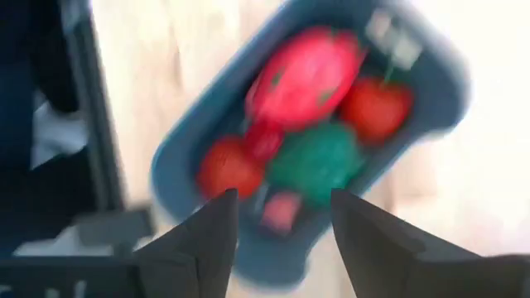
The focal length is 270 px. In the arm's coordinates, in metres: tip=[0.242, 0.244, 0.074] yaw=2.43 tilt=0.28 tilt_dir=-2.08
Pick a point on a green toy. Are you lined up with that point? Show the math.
Green toy: pixel (315, 165)
Where the gripper would land: (285, 171)
Offset right in the picture ≈ 0.018 m
Offset up in the picture ≈ 0.005 m
Picture right, in the arm's axes = (cos(yaw), sin(yaw)) = (cos(2.43), sin(2.43)) = (-0.757, 0.653)
Picture up, in the arm's axes = (-sin(yaw), cos(yaw)) = (-0.653, -0.757)
Move = offset right × picture right + offset up × picture up = 0.018 × (-0.757, 0.653) + 0.005 × (-0.653, -0.757) = (-0.017, 0.008) m
Target = tip + move = (0.242, 0.244) + (-0.017, 0.008) = (0.225, 0.252) m
Distance to move = √((-0.017)² + 0.008²) = 0.019 m
Lined up (within 0.02 m)? 0.019 < 0.02, so yes
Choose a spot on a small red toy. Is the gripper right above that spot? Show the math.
Small red toy: pixel (302, 84)
Where the gripper would land: (285, 171)
Offset right in the picture ≈ 0.009 m
Offset up in the picture ≈ 0.053 m
Picture right, in the arm's axes = (cos(yaw), sin(yaw)) = (cos(2.43), sin(2.43)) = (-0.757, 0.653)
Picture up, in the arm's axes = (-sin(yaw), cos(yaw)) = (-0.653, -0.757)
Move = offset right × picture right + offset up × picture up = 0.009 × (-0.757, 0.653) + 0.053 × (-0.653, -0.757) = (-0.041, -0.034) m
Target = tip + move = (0.242, 0.244) + (-0.041, -0.034) = (0.201, 0.210) m
Distance to move = √((-0.041)² + (-0.034)²) = 0.053 m
Lined up (within 0.02 m)? 0.053 ≥ 0.02, so no
